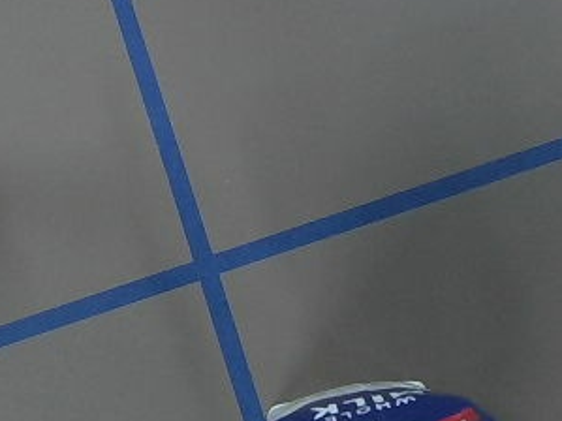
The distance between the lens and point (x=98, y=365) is 41.6 centimeters.
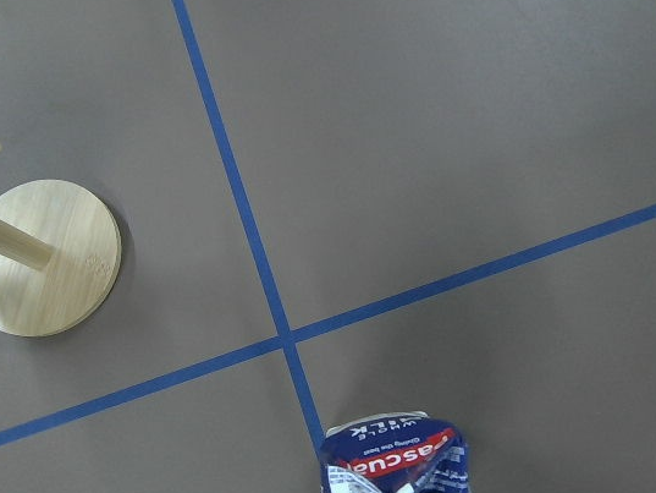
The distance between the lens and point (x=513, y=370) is 41.3 centimeters.
